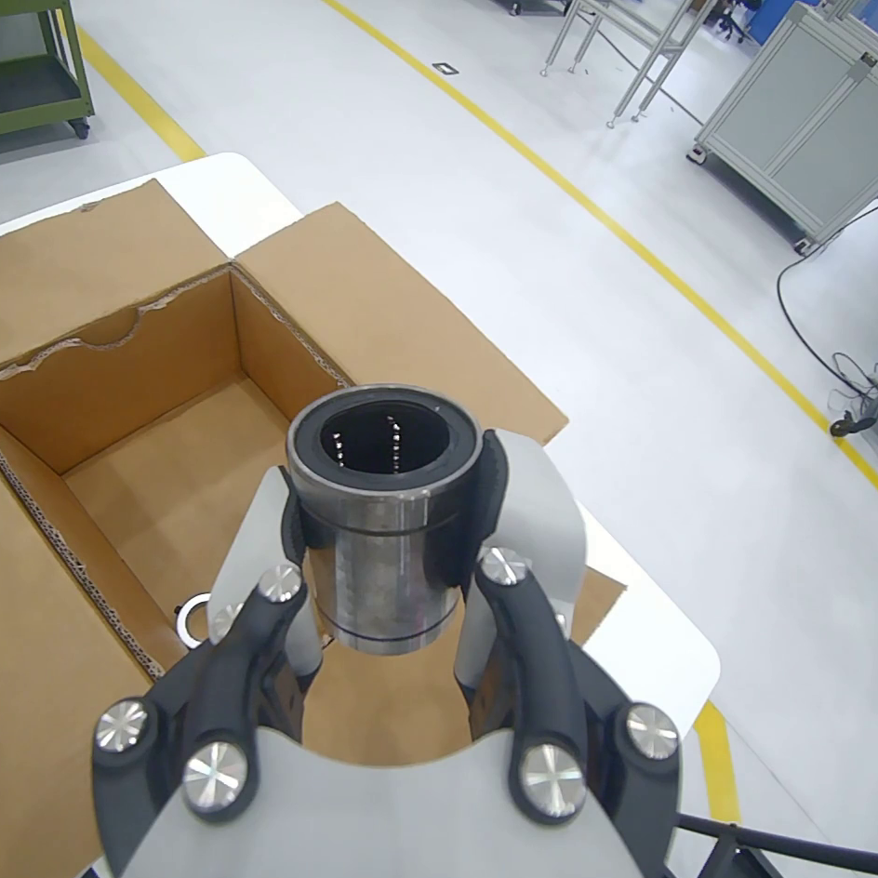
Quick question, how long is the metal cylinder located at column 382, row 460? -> Roughly 76 mm
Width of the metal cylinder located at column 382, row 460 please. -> Roughly 40 mm
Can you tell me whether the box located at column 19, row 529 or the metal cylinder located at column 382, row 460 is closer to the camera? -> The metal cylinder
